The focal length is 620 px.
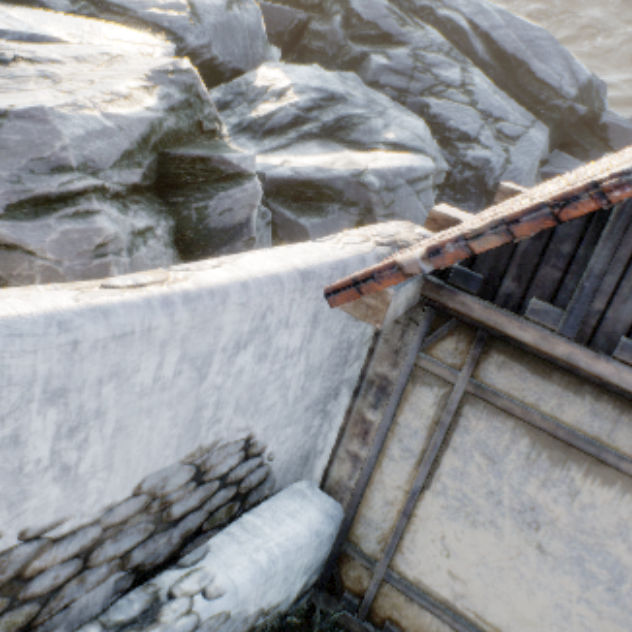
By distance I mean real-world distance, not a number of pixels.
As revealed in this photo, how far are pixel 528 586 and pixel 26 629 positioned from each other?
3229mm

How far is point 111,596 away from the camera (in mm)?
3988

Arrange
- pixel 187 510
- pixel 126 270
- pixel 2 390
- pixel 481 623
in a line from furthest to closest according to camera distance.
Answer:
pixel 126 270
pixel 481 623
pixel 187 510
pixel 2 390

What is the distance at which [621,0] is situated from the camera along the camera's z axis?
7168 cm

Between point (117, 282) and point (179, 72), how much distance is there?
5624 mm

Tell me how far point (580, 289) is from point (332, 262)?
1.53 m

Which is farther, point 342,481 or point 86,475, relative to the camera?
point 342,481

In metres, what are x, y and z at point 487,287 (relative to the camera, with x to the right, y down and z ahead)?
(1.04, -0.19, 3.89)

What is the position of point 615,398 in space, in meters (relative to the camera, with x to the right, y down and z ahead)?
(1.82, 0.48, 3.98)

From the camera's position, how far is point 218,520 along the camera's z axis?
463 cm

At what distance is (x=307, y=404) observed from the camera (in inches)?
191

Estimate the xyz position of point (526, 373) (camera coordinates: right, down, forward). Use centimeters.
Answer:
(136, 35, 419)

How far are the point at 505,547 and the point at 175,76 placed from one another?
6.45 meters

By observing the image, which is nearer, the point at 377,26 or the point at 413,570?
the point at 413,570

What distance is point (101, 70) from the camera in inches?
295

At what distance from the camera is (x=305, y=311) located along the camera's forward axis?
4.16m

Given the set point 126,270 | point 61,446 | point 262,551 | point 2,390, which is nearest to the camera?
point 2,390

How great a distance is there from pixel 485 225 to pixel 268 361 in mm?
1677

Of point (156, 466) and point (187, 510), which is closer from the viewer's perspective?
point (156, 466)

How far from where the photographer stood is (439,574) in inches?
193

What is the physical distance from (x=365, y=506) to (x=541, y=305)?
2254 mm

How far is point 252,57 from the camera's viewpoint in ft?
51.6

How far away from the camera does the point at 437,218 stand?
5.66 metres
